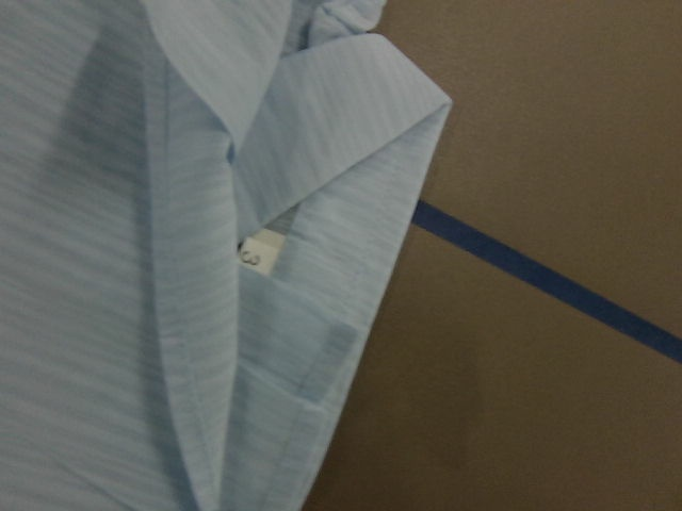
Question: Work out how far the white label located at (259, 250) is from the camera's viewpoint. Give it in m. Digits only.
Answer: 0.162

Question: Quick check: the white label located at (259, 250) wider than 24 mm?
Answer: no

